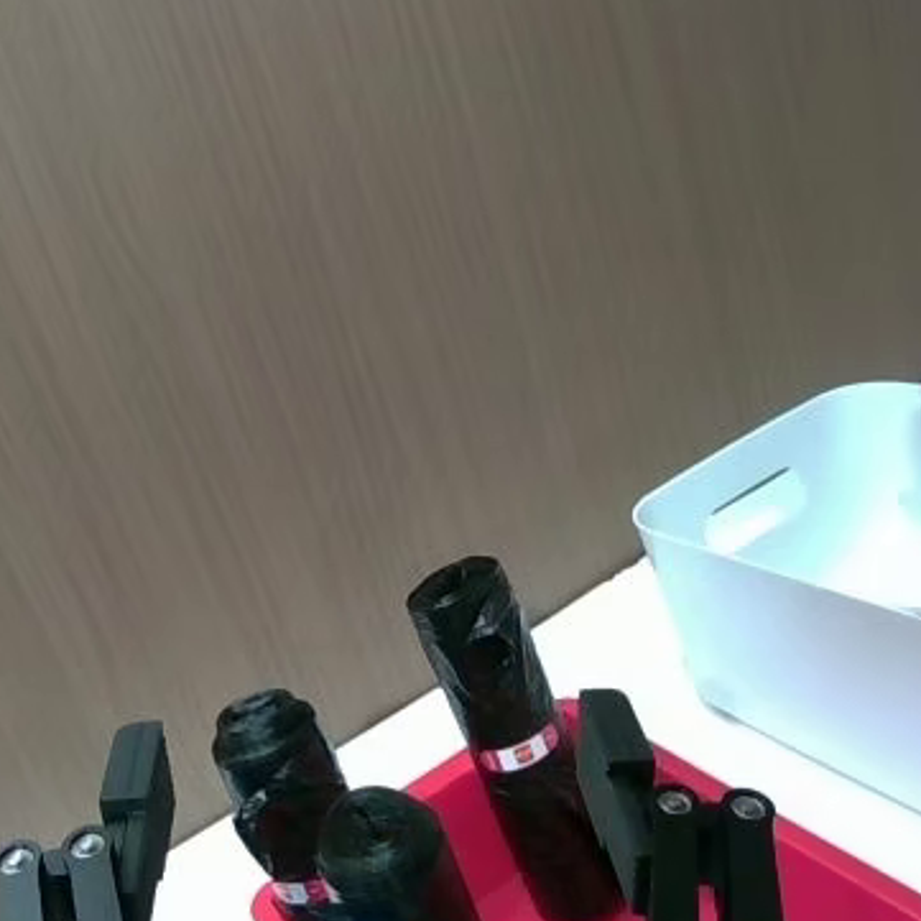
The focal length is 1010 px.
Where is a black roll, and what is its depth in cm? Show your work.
Position in the image: (465, 613)
Opposite edges: (445, 566), (596, 918)
Span in pixels = √((596 − 445)² + (918 − 566)²) = 383 px
Physical span ≈ 16.3 cm
Depth = focal length × physical span ÷ span in pixels = 1010 × 16.3 ÷ 383 = 43.0 cm
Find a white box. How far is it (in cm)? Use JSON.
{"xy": [799, 549], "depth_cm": 59.1}
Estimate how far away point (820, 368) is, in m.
0.770
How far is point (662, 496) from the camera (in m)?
0.535
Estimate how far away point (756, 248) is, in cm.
72.4
